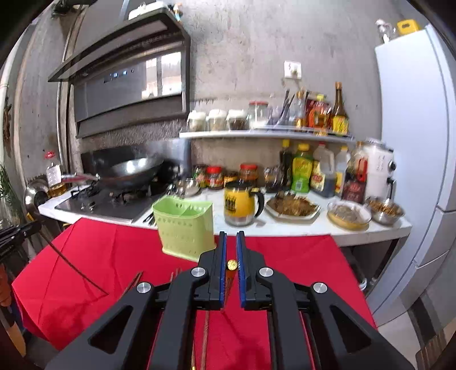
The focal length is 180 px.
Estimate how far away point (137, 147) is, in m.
0.890
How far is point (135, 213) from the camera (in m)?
0.625
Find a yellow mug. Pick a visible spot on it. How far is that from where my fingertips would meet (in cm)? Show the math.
Where the fingertips would meet: at (231, 242), depth ≈ 12.9 cm
Yellow mug: at (239, 193), depth ≈ 52.1 cm
Ahead = object depth - fingertip depth = 52.1 - 12.9 = 39.2 cm
Right of the fingertips ≈ 2.8 cm
Down from the fingertips ≈ -4.0 cm
Total distance = √(ahead² + right² + down²) = √(39.2² + 2.8² + (-4.0)²) = 39.5 cm
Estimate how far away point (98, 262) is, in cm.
36.5
